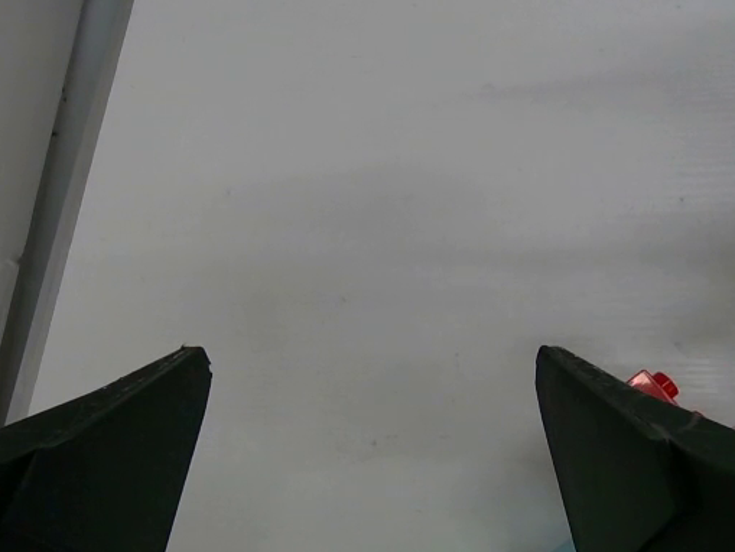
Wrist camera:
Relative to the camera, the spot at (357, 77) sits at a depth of 32.7 cm.
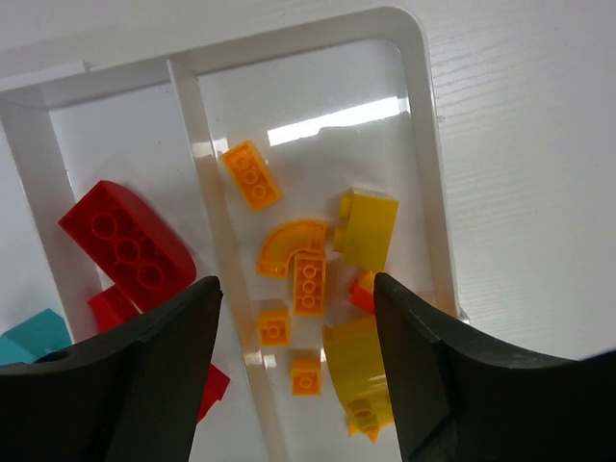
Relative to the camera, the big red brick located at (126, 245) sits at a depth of 18.4 cm.
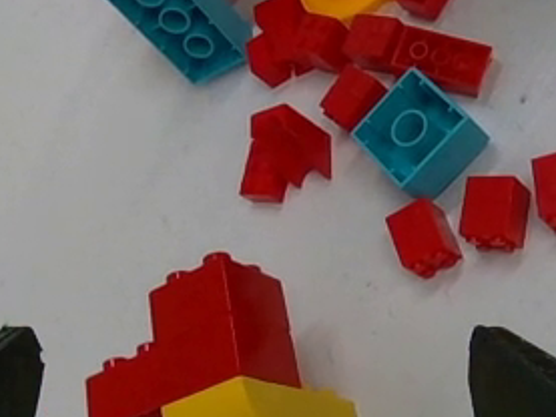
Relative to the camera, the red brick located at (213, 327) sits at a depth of 23.0 cm.
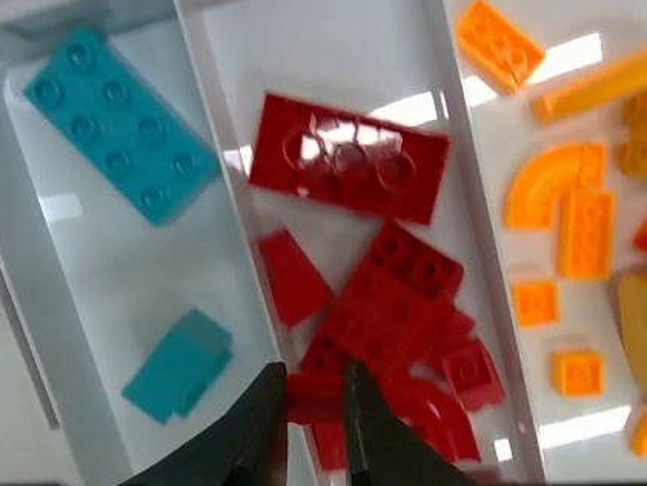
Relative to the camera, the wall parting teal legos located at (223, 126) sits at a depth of 21.4 cm.
